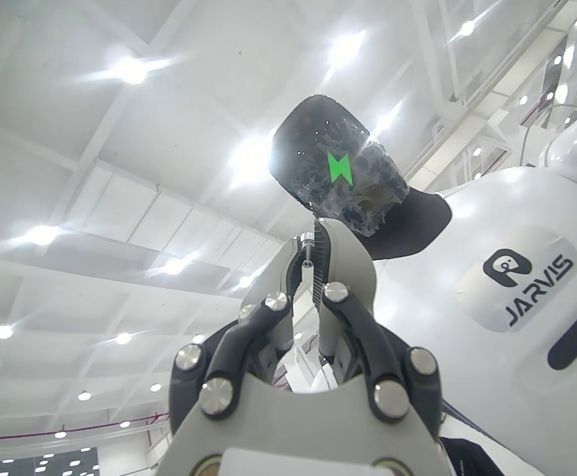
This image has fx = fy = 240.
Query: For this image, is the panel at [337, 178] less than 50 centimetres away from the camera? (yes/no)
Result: yes
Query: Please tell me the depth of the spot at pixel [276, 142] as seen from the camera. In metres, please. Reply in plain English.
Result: Seen from the camera, the spot at pixel [276, 142] lies at a depth of 0.351 metres.
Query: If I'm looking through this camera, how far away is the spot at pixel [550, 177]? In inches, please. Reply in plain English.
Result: In camera coordinates, the spot at pixel [550, 177] has a depth of 8.6 inches.
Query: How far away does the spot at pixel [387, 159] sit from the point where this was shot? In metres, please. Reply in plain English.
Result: Along the camera's viewing axis, the spot at pixel [387, 159] is 0.329 metres out.
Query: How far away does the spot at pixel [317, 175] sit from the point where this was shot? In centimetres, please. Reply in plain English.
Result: Measured from the camera, the spot at pixel [317, 175] is 34.0 centimetres away.
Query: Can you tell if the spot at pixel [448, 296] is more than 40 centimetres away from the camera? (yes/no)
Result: no
